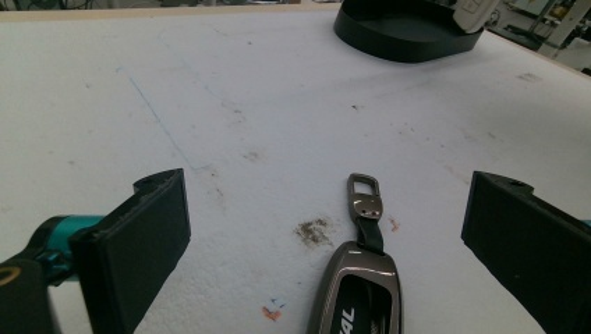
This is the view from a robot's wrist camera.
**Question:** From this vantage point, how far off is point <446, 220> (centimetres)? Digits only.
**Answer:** 21.2

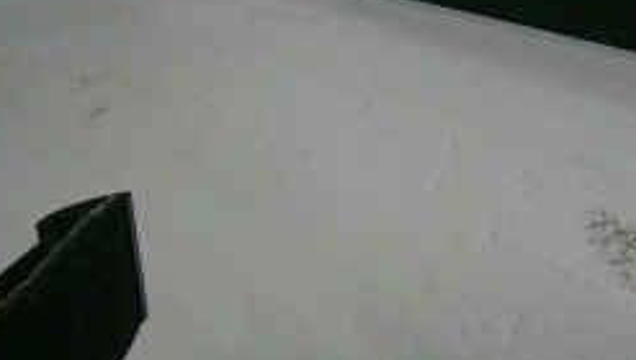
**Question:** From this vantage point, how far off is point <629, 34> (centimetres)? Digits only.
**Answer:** 21.5

